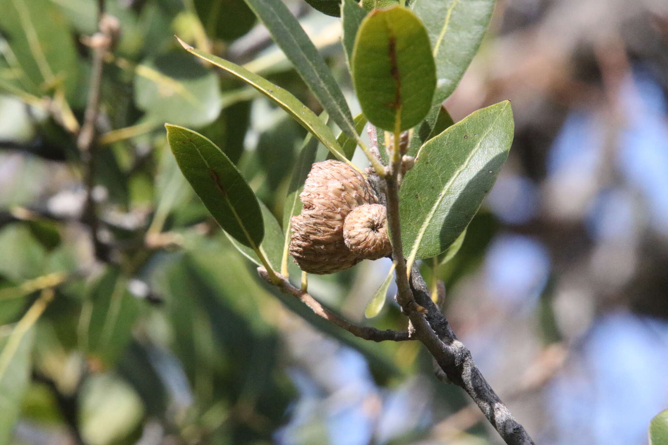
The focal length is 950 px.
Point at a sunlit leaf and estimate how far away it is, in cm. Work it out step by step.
Position in the image: (279, 100)
Edges: (182, 42), (346, 159)
Apparent span = sqrt((346 - 182)^2 + (159 - 42)^2) = 201 px
Real span: about 4.4 cm
Distance = focal length * real span / apparent span = 950 * 4.4 / 201 = 20.8 cm
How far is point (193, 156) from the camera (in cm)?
21.7
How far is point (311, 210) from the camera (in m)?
0.238
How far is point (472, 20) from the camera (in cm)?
21.1
